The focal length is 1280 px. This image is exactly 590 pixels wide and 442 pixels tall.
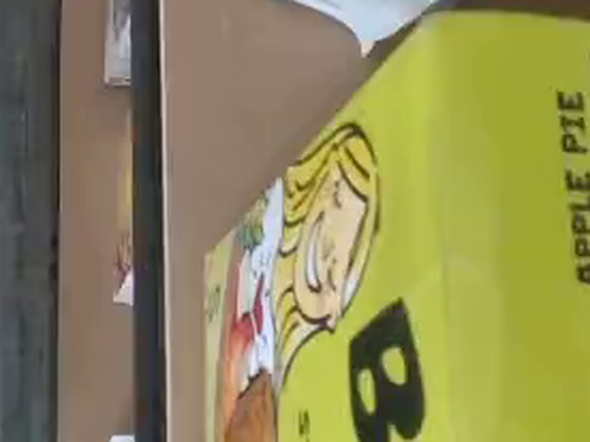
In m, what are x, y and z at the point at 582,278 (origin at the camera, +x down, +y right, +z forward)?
(0.008, 0.038, 0.176)

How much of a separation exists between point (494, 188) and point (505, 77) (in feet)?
0.055

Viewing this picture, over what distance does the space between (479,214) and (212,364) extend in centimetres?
13.4

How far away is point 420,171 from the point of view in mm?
182

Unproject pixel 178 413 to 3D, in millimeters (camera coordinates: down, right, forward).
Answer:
(46, -28, 315)

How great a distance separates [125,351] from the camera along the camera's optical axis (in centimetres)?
97.2

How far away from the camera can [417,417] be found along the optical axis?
17.7 cm

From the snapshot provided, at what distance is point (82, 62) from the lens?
1026mm

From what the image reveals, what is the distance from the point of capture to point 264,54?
0.345 metres

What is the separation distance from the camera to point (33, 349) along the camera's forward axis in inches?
40.49

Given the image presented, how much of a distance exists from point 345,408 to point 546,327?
42 millimetres

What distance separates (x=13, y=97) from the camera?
3.555 feet

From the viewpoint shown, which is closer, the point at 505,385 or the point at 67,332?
the point at 505,385

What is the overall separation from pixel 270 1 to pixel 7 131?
0.761 meters

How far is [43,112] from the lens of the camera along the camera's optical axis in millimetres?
1086

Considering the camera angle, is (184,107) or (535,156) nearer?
(535,156)

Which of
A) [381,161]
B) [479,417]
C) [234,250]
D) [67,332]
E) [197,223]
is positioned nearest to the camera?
[479,417]

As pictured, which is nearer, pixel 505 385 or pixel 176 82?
pixel 505 385

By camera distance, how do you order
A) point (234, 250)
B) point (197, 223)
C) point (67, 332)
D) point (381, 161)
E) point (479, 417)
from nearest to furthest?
point (479, 417) → point (381, 161) → point (234, 250) → point (197, 223) → point (67, 332)

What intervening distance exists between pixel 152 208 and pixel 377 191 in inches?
6.07

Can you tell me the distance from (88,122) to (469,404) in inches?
34.35

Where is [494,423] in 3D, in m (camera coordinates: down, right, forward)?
(0.026, 0.025, 0.169)

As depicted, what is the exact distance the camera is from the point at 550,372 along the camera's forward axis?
0.562ft
